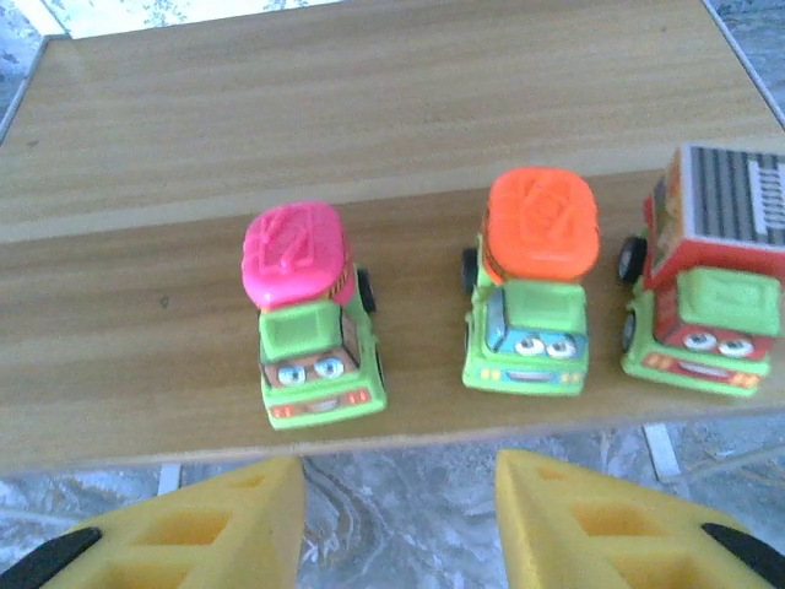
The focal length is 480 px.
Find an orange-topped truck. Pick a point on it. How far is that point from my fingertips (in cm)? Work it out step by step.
Where the fingertips would meet: pixel (399, 476), depth ≈ 9.3 cm
Orange-topped truck: pixel (537, 238), depth ≈ 10.5 cm
Ahead = object depth - fingertip depth = 10.5 - 9.3 = 1.2 cm
Right of the fingertips ≈ 3.0 cm
Down from the fingertips ≈ -4.8 cm
Total distance = √(ahead² + right² + down²) = √(1.2² + 3.0² + (-4.8)²) = 5.8 cm
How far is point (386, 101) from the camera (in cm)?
18.2
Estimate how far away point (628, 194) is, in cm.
15.0
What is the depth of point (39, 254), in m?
0.163
